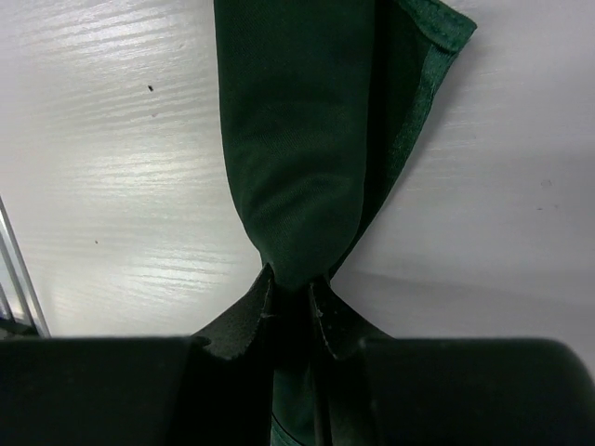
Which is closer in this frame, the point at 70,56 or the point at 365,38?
the point at 365,38

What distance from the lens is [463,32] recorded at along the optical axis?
0.318 feet

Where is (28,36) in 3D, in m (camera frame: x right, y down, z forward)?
(-0.136, -0.095, 0.183)

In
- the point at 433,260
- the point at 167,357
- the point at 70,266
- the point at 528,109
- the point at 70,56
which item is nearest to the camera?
the point at 167,357

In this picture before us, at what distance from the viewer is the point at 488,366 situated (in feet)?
0.107

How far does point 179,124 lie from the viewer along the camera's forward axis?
0.524 feet

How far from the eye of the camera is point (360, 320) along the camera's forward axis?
9.2 cm

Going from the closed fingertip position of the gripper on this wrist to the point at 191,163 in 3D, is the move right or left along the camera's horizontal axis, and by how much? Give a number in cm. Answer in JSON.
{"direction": "left", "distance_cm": 4.5}

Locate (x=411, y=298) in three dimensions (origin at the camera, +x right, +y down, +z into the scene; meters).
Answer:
(0.044, 0.028, 0.138)

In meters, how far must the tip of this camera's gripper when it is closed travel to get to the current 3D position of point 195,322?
0.082

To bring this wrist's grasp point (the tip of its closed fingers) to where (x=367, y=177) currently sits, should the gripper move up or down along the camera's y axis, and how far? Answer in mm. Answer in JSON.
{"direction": "up", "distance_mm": 36}

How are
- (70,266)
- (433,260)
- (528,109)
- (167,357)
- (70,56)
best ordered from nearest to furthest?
(167,357) → (528,109) → (433,260) → (70,56) → (70,266)

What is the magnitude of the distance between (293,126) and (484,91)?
0.058 meters

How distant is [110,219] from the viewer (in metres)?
0.204

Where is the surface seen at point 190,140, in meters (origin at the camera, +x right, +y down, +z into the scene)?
(-0.047, -0.037, 0.160)

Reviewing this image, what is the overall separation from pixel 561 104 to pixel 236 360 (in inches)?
4.28

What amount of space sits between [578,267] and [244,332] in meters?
0.102

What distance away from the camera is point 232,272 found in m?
0.175

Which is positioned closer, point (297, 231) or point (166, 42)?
point (297, 231)

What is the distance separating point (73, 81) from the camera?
0.180 meters

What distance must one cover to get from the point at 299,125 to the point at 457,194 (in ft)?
0.184

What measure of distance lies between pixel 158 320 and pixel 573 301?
0.655 ft

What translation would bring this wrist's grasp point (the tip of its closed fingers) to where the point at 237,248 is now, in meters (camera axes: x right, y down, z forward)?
(-0.025, -0.009, 0.019)

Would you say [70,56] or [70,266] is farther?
[70,266]

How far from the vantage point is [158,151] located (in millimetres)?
171

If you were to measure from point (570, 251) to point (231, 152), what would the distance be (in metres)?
0.113

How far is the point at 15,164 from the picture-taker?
0.226 m
